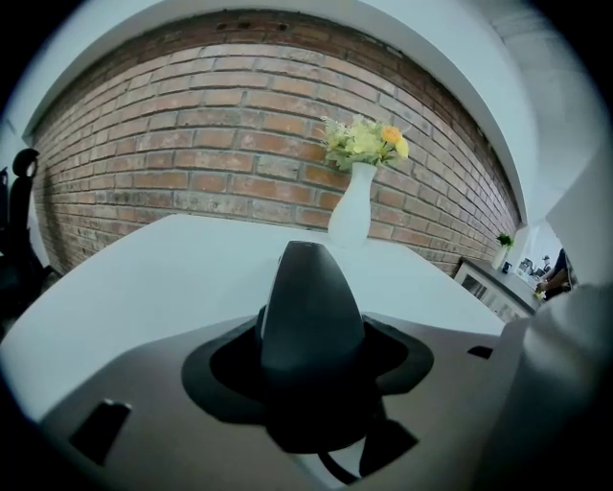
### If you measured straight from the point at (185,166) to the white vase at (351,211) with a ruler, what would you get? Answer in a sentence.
The straight-line distance between the point at (185,166) and the white vase at (351,211) is 45.0 centimeters.

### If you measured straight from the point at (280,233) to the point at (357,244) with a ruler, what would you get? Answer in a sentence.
The straight-line distance between the point at (280,233) and the point at (357,244) is 19.5 centimeters.

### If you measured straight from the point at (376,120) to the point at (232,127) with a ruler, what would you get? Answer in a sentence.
The straight-line distance between the point at (376,120) and the point at (232,127) is 39.6 centimeters.

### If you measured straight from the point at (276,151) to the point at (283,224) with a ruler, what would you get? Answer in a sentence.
The straight-line distance between the point at (276,151) and the point at (283,224) is 19.6 centimeters.

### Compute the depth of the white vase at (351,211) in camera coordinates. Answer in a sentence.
The camera is separated from the white vase at (351,211) by 31.4 centimeters.

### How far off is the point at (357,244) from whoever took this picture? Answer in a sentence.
The point at (357,244) is at a depth of 34.7 centimeters.

